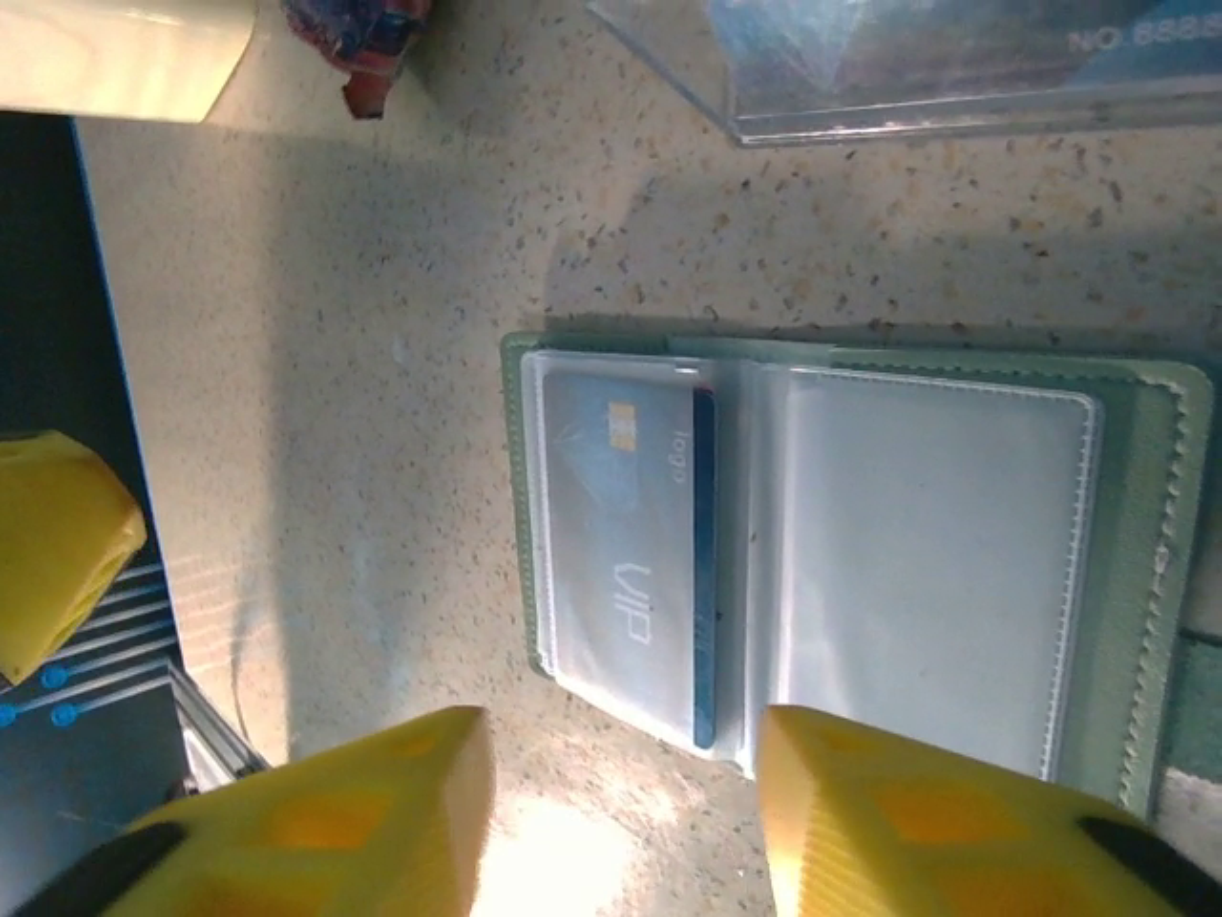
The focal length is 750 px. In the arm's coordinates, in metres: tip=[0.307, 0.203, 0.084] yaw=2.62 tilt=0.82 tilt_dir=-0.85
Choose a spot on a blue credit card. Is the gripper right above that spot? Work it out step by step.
Blue credit card: at (621, 545)
Spot straight below the gripper: (883, 594)
Error right in the picture ≈ -0.064 m
Error up in the picture ≈ -0.003 m
Picture right, in the arm's axes = (cos(yaw), sin(yaw)) = (cos(2.62), sin(2.62)) = (-0.867, 0.498)
Picture up, in the arm's axes = (-sin(yaw), cos(yaw)) = (-0.498, -0.867)
Move = error right * picture right + error up * picture up = -0.064 * (-0.867, 0.498) + (-0.003) * (-0.498, -0.867) = (0.057, -0.029) m
New position = tip + move = (0.307, 0.203) + (0.057, -0.029) = (0.364, 0.174) m
Distance to move = sqrt(0.057^2 + (-0.029)^2) = 0.064 m
Lined up (within 0.02 m)? 0.064 >= 0.02, so no
